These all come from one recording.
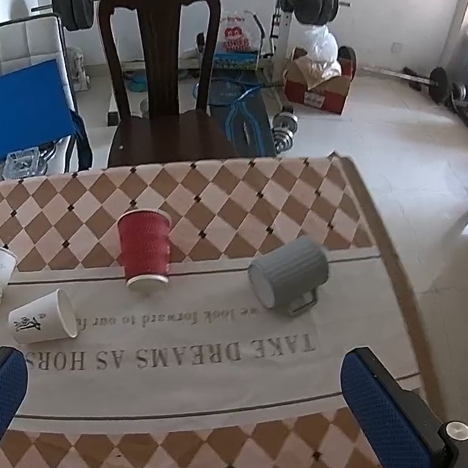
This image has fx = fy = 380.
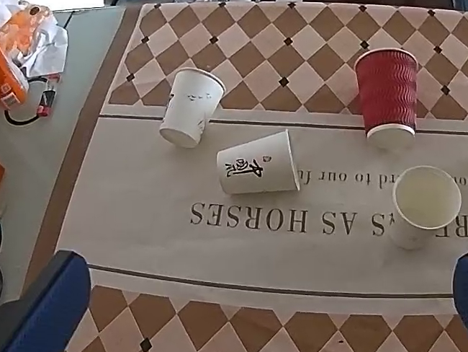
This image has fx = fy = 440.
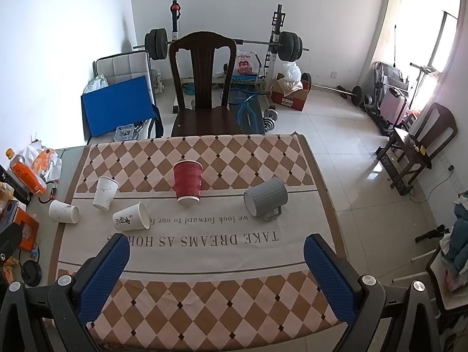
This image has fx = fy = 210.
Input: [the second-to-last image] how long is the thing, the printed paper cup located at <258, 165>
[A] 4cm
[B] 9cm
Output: B
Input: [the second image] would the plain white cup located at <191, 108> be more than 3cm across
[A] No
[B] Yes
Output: B
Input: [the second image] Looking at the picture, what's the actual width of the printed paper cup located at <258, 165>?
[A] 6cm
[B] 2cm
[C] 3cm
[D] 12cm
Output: A
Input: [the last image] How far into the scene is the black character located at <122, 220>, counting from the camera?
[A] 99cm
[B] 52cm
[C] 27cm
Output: B
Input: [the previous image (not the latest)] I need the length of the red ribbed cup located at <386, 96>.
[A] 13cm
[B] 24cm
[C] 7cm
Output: A
